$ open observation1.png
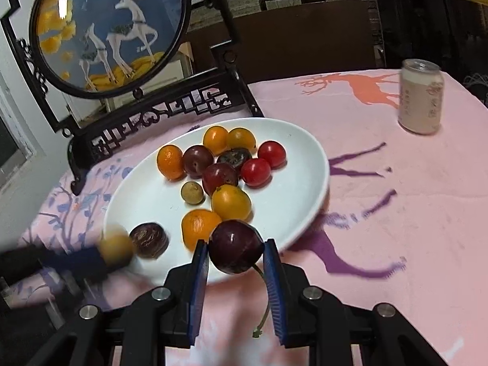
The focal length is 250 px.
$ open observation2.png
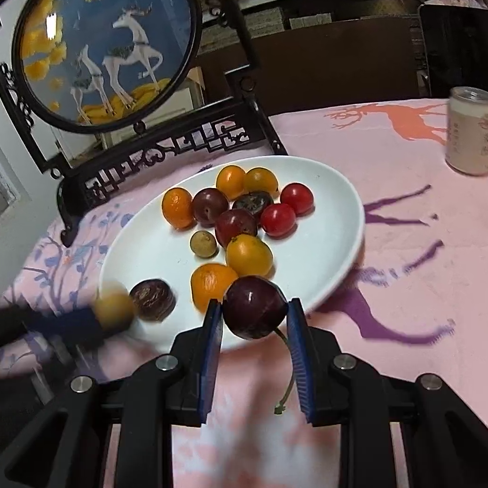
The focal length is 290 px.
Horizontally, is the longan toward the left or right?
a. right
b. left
b. left
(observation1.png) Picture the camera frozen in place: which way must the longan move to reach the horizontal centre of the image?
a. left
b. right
b. right
